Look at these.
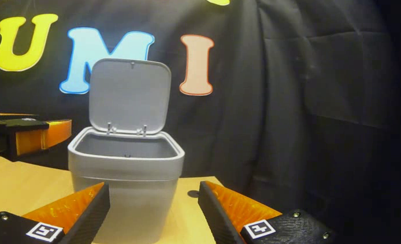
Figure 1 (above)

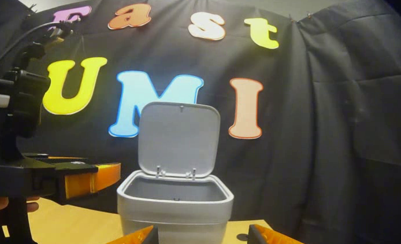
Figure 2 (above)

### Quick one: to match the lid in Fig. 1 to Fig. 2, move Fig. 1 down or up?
down

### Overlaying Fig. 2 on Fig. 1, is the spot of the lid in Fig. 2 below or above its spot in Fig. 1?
below

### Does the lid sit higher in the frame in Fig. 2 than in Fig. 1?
no

